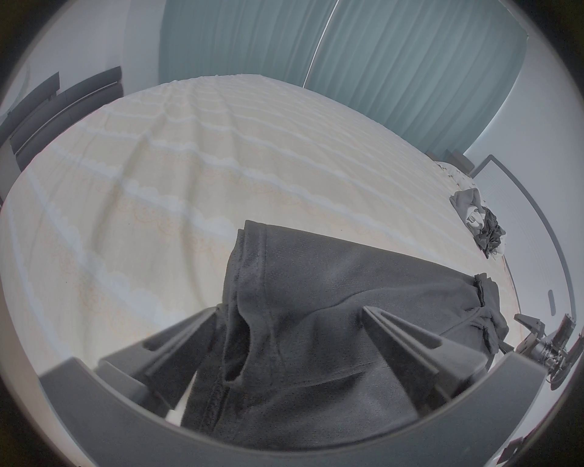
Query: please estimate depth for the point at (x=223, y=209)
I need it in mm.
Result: Approximately 127 millimetres.
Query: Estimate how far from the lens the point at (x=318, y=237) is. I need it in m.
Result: About 0.135 metres from the camera.
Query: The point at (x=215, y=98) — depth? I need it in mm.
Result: About 283 millimetres from the camera.
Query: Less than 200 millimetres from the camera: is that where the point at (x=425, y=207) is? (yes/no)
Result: No
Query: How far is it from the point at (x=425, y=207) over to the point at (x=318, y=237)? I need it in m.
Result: Best guess: 0.321 metres.
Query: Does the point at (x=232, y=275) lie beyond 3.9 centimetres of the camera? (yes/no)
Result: Yes
